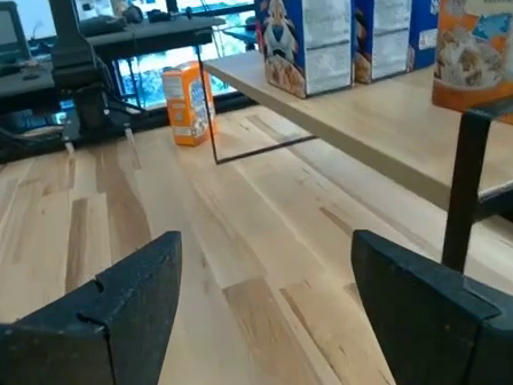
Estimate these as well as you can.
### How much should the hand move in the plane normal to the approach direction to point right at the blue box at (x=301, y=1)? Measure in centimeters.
3.2 cm to the right, then 8.1 cm up.

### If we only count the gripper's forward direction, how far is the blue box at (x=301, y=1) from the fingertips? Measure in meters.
Roughly 0.170 m.

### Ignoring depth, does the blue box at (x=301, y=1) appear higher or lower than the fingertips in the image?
Higher.

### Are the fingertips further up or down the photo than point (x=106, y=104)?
Down.

